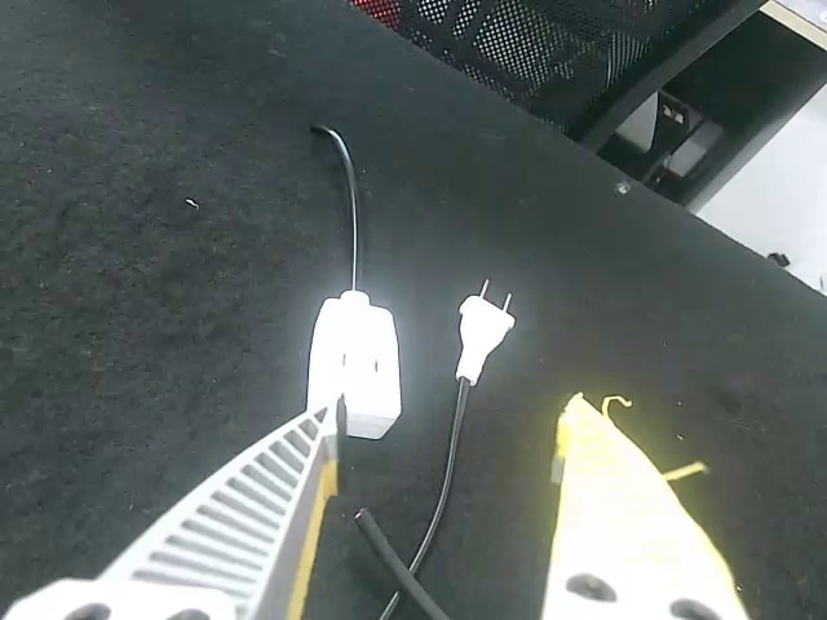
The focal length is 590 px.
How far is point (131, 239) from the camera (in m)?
0.231
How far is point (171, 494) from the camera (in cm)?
18.0
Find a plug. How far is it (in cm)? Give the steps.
Position in the image: (486, 323)
Opposite edges: (460, 320), (498, 345)
Size in the image = √((498 − 460)² + (345 − 320)²) = 45 px
Real size ≈ 2.0 cm
Distance = focal length × real size ÷ size in the image = 590 × 2.0 ÷ 45 = 26.2 cm
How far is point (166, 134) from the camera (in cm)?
27.3
